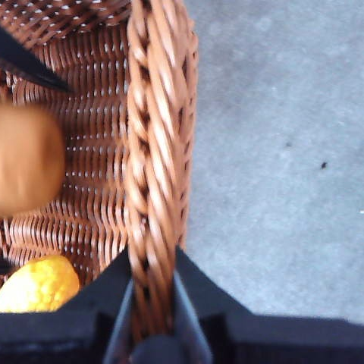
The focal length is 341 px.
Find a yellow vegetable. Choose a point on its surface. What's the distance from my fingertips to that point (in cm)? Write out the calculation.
Where the fingertips would meet: at (159, 263), depth ≈ 12.3 cm
Yellow vegetable: at (37, 286), depth ≈ 17.3 cm
Ahead = object depth - fingertip depth = 17.3 - 12.3 = 5.0 cm
Right of the fingertips ≈ -6.1 cm
Down from the fingertips ≈ 2.4 cm
Distance = √(ahead² + right² + down²) = √(5.0² + (-6.1)² + 2.4²) = 8.2 cm
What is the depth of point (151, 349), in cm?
7.8
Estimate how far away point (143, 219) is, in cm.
10.1
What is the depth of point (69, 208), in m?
0.20
